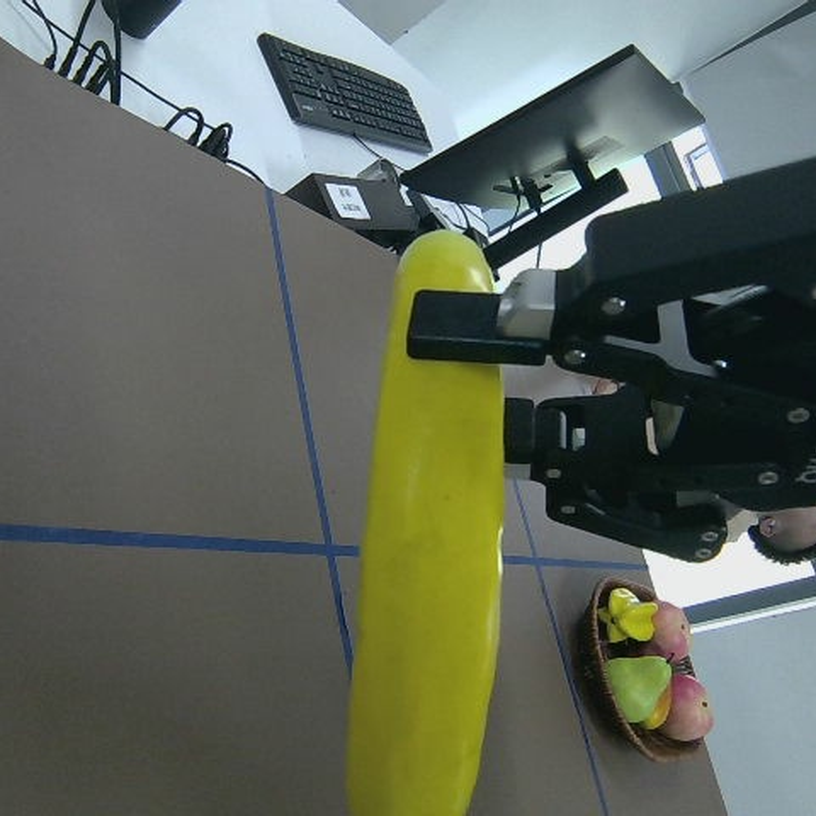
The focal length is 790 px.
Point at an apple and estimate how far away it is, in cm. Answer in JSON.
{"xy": [689, 721], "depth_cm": 100.6}
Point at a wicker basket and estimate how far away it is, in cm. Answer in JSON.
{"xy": [595, 650], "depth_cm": 97.8}
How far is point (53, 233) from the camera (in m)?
0.594
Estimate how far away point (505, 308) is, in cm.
26.1
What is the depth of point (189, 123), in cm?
91.6
